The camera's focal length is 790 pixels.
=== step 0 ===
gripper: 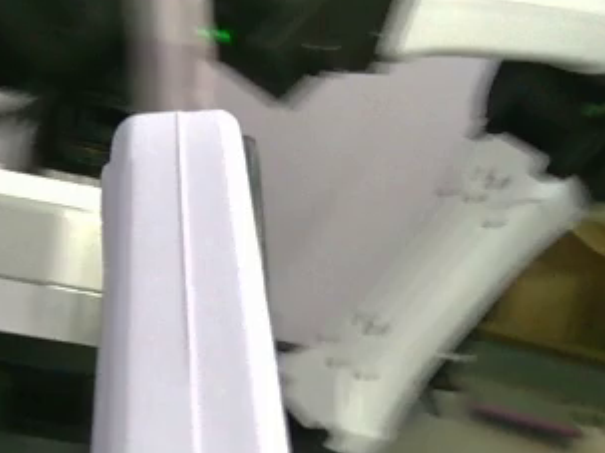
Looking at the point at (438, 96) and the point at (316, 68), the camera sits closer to the point at (316, 68).
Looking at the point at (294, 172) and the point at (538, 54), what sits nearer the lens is the point at (538, 54).
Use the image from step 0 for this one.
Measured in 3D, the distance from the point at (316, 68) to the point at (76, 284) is 143 millimeters.
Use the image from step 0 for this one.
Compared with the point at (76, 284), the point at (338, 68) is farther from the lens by 131 millimeters.
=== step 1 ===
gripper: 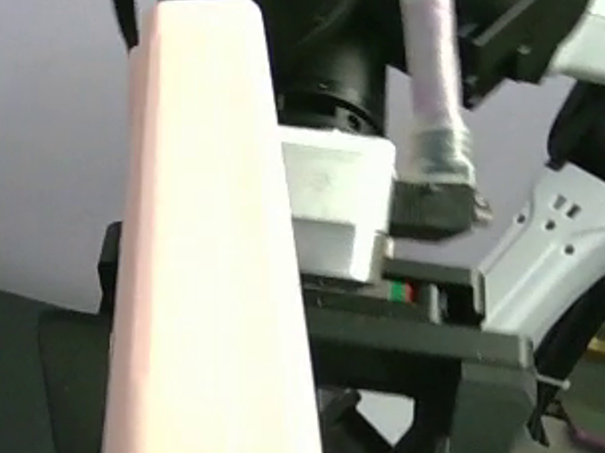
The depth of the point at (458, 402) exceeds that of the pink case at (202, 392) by 123 millimeters.
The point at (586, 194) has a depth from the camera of 471 millimeters.
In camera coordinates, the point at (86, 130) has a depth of 724 millimeters.
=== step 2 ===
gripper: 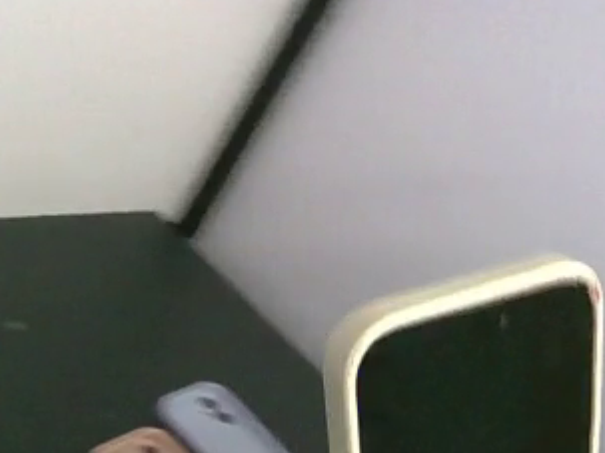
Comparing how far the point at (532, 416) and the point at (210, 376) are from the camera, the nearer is the point at (532, 416).
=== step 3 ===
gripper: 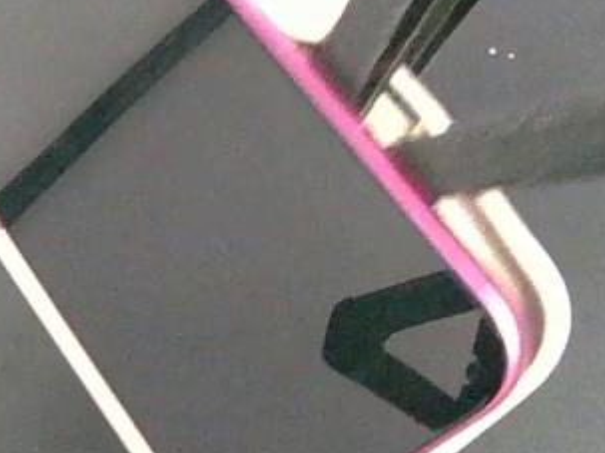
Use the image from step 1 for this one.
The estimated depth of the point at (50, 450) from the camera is 567 millimeters.
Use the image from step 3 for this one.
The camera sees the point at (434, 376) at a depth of 119 millimeters.
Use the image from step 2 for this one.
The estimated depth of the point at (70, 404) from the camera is 583 millimeters.
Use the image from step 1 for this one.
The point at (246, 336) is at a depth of 68 millimeters.
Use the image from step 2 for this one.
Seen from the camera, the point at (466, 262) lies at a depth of 825 millimeters.
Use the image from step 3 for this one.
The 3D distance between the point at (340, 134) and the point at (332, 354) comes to 34 millimeters.
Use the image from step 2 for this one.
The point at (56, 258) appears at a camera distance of 736 millimeters.
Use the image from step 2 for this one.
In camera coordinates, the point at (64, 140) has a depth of 746 millimeters.
